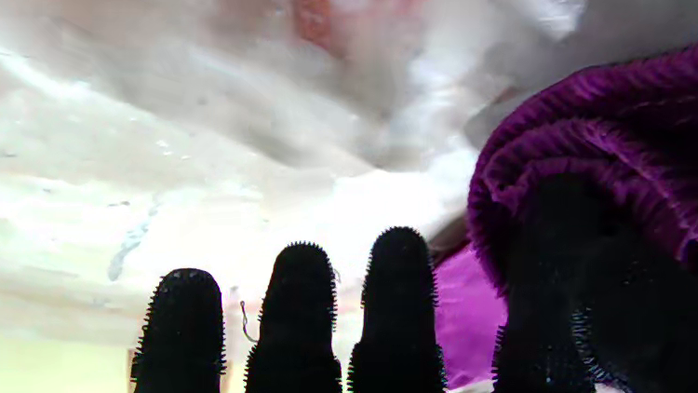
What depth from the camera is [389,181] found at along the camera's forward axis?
15.9cm

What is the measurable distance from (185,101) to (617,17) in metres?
0.10

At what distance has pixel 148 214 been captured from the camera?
194 mm

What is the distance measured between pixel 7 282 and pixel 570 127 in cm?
30.8

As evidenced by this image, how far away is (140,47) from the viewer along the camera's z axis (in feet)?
0.38

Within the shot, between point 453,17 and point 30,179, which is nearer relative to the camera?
point 453,17

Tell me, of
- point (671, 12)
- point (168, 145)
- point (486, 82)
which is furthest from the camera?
point (168, 145)

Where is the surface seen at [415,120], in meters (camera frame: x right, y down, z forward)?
(0.017, -0.019, 0.130)

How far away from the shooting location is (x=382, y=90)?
0.12 meters

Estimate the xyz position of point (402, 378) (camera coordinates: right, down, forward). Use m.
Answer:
(0.011, 0.037, 0.099)

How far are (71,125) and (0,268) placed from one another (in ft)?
0.56

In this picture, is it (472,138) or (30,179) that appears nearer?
(472,138)

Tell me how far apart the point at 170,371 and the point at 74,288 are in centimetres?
23.2

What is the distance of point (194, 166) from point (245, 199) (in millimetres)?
23

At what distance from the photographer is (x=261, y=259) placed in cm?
23.2

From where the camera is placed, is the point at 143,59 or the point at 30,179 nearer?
the point at 143,59

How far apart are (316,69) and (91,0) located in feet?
0.15

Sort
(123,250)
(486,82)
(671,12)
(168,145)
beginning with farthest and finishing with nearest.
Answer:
(123,250) > (168,145) > (486,82) > (671,12)

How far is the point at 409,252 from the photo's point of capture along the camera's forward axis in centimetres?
11.4

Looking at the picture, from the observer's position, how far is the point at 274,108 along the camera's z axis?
0.13 m

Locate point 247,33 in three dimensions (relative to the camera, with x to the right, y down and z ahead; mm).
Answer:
(-20, -33, 108)

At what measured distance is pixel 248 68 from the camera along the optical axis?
0.12 m

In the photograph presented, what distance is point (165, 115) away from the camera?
13.6cm
